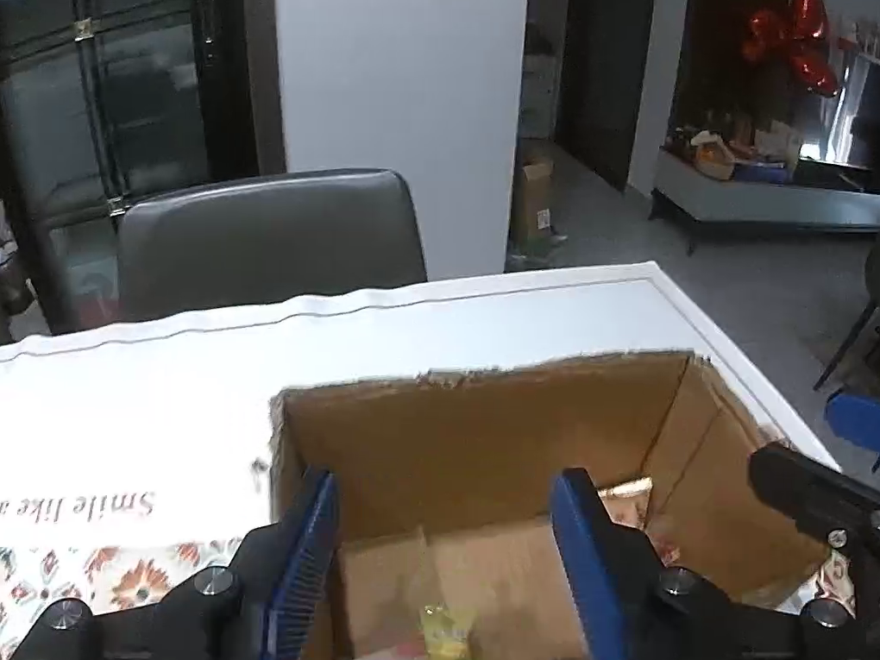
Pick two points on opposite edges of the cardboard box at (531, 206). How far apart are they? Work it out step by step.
True size ~ 30.4 cm
Edge pixels: (530, 248), (533, 146)
Apparent size = sqrt((533 - 530)**2 + (248 - 146)**2) = 102 px
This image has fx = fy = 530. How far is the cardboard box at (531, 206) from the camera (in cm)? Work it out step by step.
Distance = focal length * true size / apparent size = 530 * 30.4 / 102 = 158.0 cm
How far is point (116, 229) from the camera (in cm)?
128.3
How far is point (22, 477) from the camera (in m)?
0.355
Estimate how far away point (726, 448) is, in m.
0.258
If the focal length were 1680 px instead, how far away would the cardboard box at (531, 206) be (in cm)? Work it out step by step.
Distance = focal length * true size / apparent size = 1680 * 30.4 / 102 = 500.7 cm
